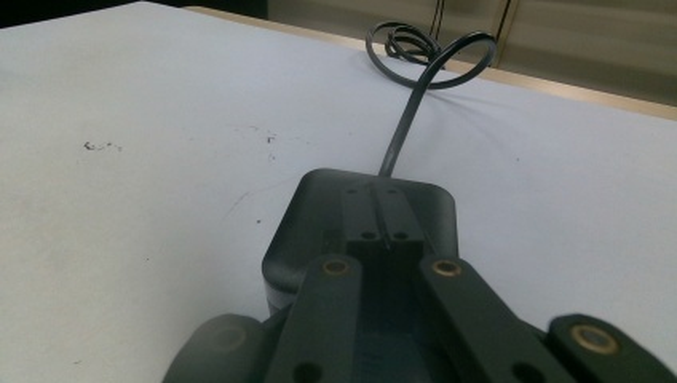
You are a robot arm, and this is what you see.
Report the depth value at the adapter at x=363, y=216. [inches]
Depth: 3.6 in.
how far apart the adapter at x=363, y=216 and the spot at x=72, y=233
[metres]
Looks like 0.180 m.
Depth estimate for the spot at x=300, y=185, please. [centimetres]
Around 13.5 cm.
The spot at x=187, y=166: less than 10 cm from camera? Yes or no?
no
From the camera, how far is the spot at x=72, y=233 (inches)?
About 7.4 in.
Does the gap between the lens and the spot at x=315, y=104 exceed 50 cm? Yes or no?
no
